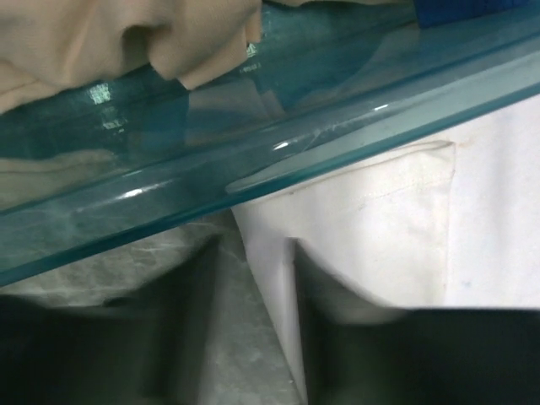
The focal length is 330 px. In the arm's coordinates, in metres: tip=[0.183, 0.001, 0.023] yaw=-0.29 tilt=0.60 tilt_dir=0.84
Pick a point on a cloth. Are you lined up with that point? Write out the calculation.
Cloth: pixel (89, 29)
Where the gripper would land if it went straight down: (247, 228)
Gap right in the image ≈ -0.052 m
Gap up in the image ≈ 0.082 m
Image right, in the arm's axes = (cos(yaw), sin(yaw)) = (cos(-0.29), sin(-0.29)) = (0.958, -0.286)
Image up, in the arm's axes = (-sin(yaw), cos(yaw)) = (0.286, 0.958)
Move = gap right × image right + gap up × image up = -0.052 × (0.958, -0.286) + 0.082 × (0.286, 0.958) = (-0.026, 0.093) m
New position = tip + move = (0.183, 0.001) + (-0.026, 0.093) = (0.157, 0.094) m
Distance to move = √((-0.026)² + 0.093²) = 0.097 m
Lined up (within 0.02 m)? 0.097 ≥ 0.02, so no
